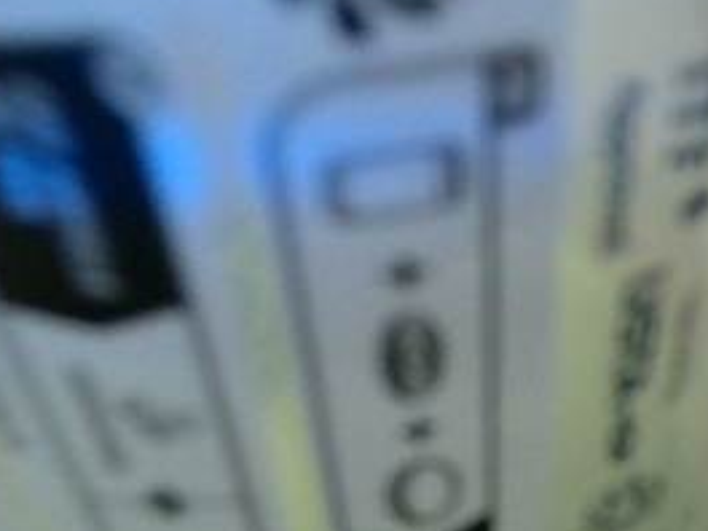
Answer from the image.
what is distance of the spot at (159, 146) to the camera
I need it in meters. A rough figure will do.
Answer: 0.08 meters
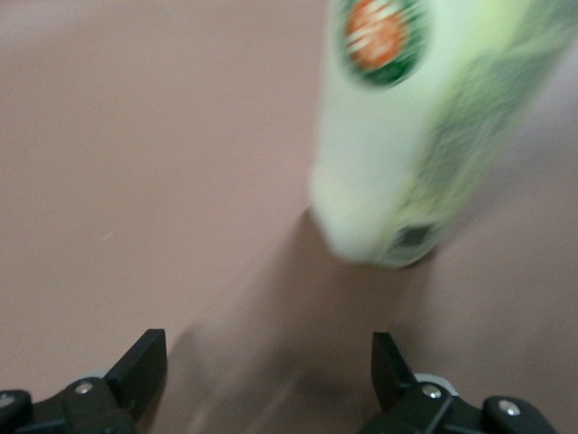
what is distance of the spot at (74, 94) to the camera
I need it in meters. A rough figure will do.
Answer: 0.27 meters
